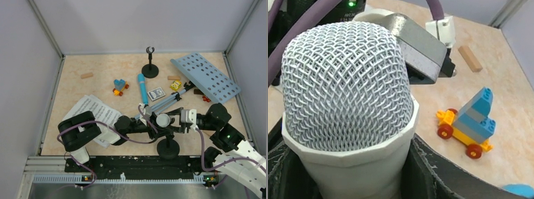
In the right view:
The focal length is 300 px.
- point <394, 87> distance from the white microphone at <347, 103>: 1.6 cm
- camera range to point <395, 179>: 10.8 cm
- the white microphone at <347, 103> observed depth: 8.5 cm
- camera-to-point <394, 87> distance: 9.1 cm
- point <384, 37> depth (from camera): 9.3 cm
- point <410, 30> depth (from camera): 15.6 cm
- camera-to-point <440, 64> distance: 17.3 cm
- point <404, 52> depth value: 15.3 cm
